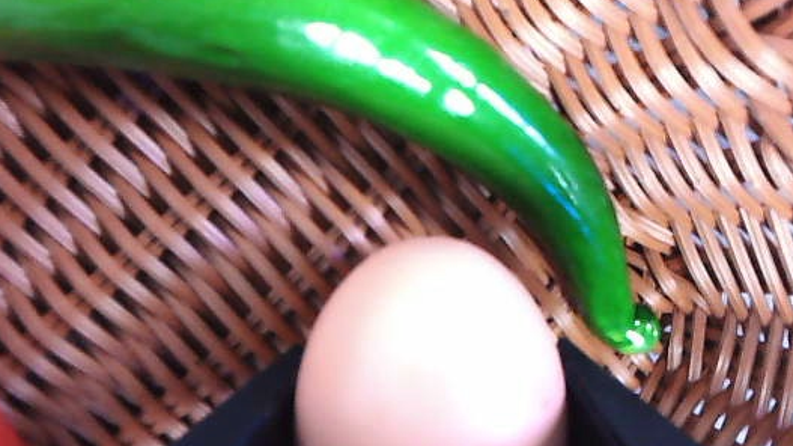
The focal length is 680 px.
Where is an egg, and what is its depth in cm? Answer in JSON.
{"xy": [429, 398], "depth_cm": 8.7}
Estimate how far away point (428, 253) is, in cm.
10.3
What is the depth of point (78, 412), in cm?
12.7
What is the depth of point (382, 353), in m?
0.091
